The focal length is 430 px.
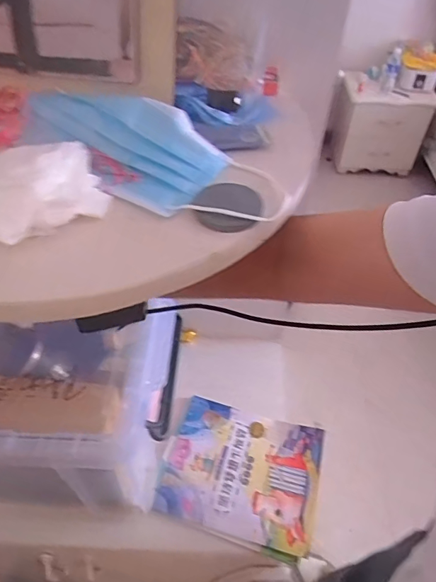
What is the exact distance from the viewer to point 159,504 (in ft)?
1.930

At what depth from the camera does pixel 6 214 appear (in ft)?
0.828

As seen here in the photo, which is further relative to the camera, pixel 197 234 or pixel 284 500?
pixel 284 500

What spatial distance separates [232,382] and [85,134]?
1145 millimetres

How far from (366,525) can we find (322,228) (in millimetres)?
1231

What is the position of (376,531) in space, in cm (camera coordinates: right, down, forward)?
(44.9, 68.1, 124.4)

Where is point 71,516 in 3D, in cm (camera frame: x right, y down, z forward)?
(-19.1, 29.4, 57.9)

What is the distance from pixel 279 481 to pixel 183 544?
149mm

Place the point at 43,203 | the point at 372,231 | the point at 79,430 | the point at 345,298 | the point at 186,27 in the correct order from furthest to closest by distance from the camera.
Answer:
1. the point at 79,430
2. the point at 186,27
3. the point at 345,298
4. the point at 372,231
5. the point at 43,203

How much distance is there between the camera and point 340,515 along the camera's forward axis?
1266 mm

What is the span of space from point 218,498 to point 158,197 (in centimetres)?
45.1

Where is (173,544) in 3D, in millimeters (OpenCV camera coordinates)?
(-57, 328, 574)

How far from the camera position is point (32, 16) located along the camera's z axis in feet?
1.093

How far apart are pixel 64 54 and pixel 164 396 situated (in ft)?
1.217

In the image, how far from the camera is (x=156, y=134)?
1.038ft

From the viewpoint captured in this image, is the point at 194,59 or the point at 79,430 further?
the point at 79,430

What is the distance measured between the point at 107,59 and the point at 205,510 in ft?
1.755

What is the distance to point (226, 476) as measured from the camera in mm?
611

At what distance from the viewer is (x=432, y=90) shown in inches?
82.31

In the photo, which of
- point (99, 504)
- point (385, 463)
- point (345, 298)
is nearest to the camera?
point (345, 298)

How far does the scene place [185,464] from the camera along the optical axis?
2.034ft

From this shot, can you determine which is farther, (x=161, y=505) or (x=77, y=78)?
(x=161, y=505)

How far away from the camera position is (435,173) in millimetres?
2389
